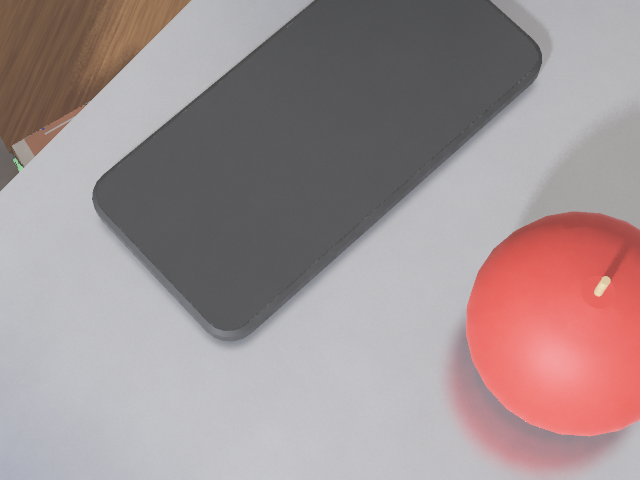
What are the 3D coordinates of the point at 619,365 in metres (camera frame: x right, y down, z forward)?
(0.082, 0.034, 0.368)

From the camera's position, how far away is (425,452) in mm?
416

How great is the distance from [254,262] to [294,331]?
25mm

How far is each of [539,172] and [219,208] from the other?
0.351ft

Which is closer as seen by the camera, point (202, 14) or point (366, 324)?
point (366, 324)

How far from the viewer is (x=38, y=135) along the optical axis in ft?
3.514

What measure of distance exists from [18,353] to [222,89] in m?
0.109

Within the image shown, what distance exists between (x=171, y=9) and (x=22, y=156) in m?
0.217

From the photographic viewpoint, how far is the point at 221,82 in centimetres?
45.0

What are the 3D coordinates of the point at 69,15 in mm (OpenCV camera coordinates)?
(-222, -199, 1194)

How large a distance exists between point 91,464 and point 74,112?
697 mm

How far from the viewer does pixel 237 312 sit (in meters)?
0.423

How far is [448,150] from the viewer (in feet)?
1.453

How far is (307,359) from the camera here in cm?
42.6

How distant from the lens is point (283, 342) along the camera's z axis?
0.428 metres

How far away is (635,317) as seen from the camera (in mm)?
369

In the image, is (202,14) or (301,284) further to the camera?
(202,14)

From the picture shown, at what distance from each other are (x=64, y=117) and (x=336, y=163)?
67.4 cm

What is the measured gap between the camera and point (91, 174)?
44.7cm

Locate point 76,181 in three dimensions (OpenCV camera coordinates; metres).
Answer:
(-0.081, -0.019, 0.447)
